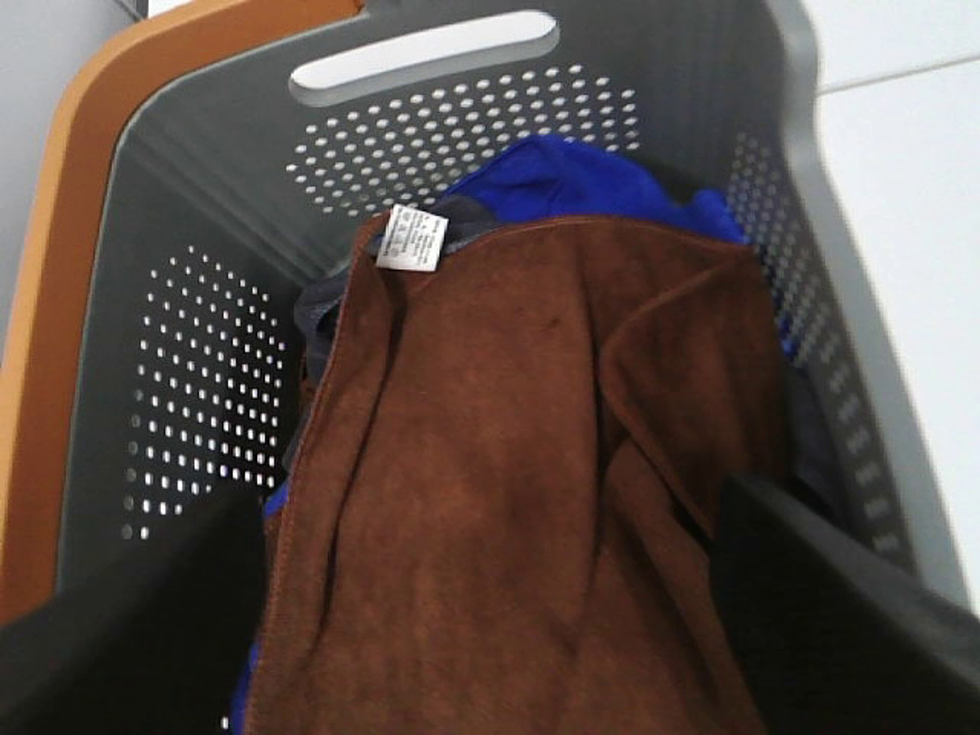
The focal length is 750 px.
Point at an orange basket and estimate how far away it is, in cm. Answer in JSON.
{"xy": [62, 307], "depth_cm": 26.7}
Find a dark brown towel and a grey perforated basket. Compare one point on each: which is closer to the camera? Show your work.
Dark brown towel: at (521, 506), depth ~ 26.9 cm
Grey perforated basket: at (199, 383), depth ~ 33.1 cm
Depths: 26.9 < 33.1
Answer: dark brown towel
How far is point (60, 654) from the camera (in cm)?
7.2
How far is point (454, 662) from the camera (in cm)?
25.1
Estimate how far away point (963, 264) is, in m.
0.38
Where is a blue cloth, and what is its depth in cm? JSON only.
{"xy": [552, 176], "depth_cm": 37.2}
